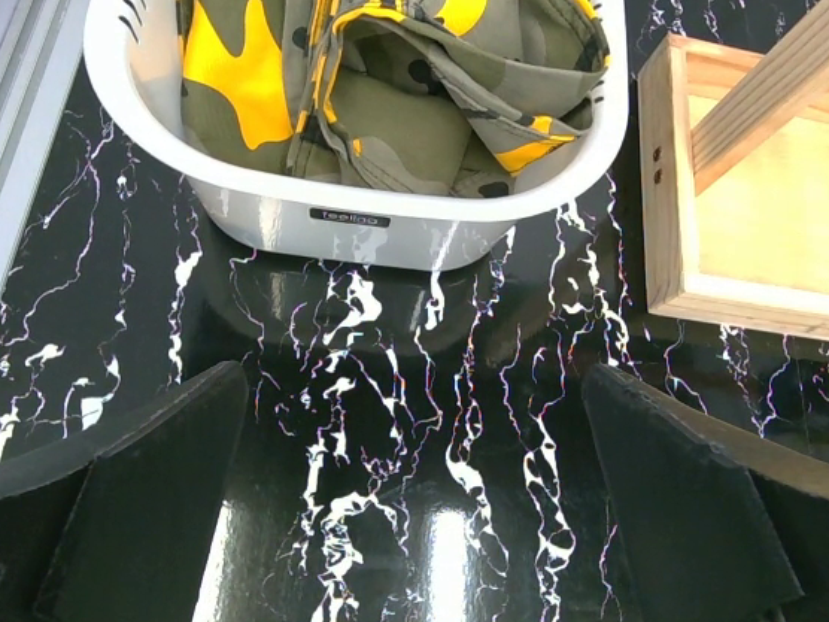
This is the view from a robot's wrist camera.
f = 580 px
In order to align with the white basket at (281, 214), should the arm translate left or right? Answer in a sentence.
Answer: That's left.
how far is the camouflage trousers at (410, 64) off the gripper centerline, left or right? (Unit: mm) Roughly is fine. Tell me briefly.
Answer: Around 9 mm left.
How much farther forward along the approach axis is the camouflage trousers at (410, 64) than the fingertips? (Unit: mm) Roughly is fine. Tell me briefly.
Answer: Something like 237 mm.
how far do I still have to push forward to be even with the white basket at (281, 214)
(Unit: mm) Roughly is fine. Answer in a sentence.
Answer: It's 169 mm.
